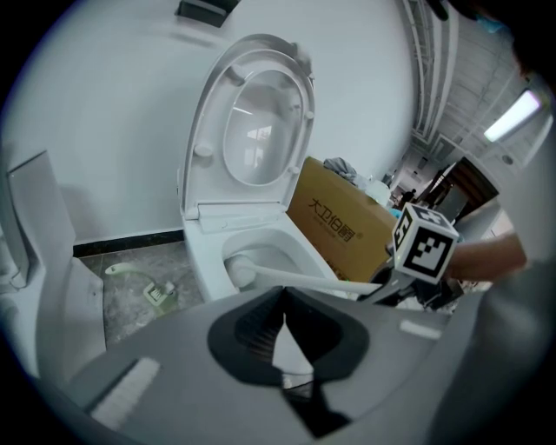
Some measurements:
The camera sees the brush located at column 244, row 271 at a depth of 0.38 meters.
The spot at pixel column 212, row 201 appears at a camera distance of 0.34 meters.
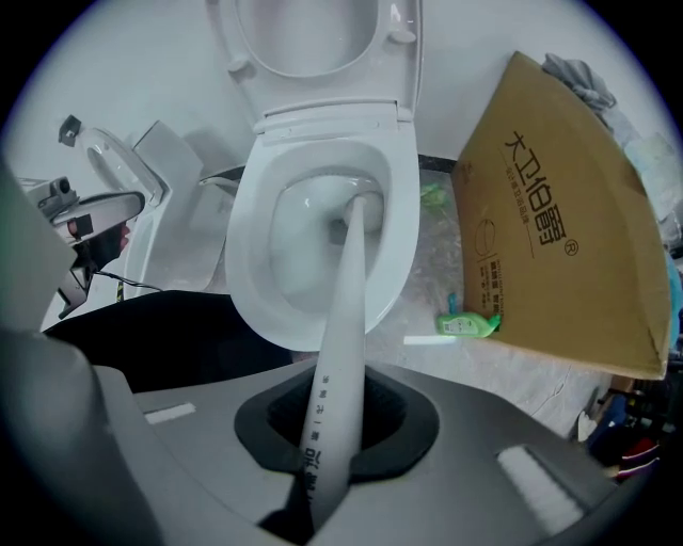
The camera sees the spot at pixel column 237, row 241 at a depth of 0.27 meters.
The spot at pixel column 471, row 160 appears at a camera distance of 0.49 meters.
